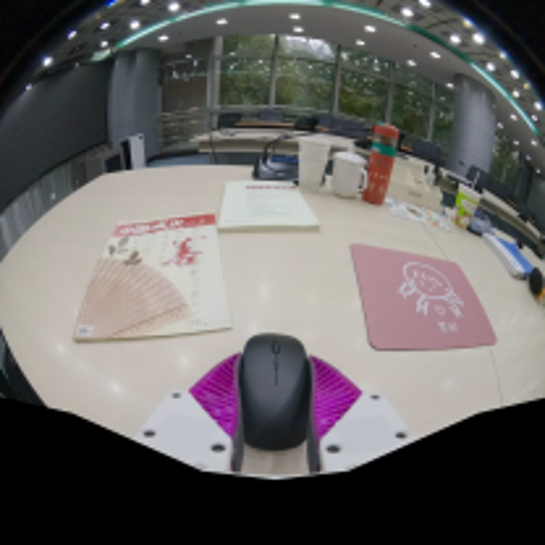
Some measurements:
Measure how far the spot at x=370, y=294 and the spot at x=428, y=127 are from each other. Use centimeters. Number only.
Answer: 623.5
Does the camera see the spot at x=307, y=289 from a shorter distance than the spot at x=428, y=127? Reply YES or NO.
Answer: YES
Which one is more in the foreground, the spot at x=362, y=134 or the spot at x=323, y=145?
Answer: spot at x=323, y=145
Compared with the spot at x=386, y=189, is the spot at x=370, y=294 farther from the camera? Reply YES or NO.
Answer: NO
Give me the direct distance from the spot at x=323, y=145 to the spot at x=386, y=189. Use centimeters. Number only.
Answer: 20.4
Estimate, in the real 3D scene, the distance from the spot at x=279, y=331 to the spot at x=362, y=134. Use centimeters. Number only.
Answer: 283.9
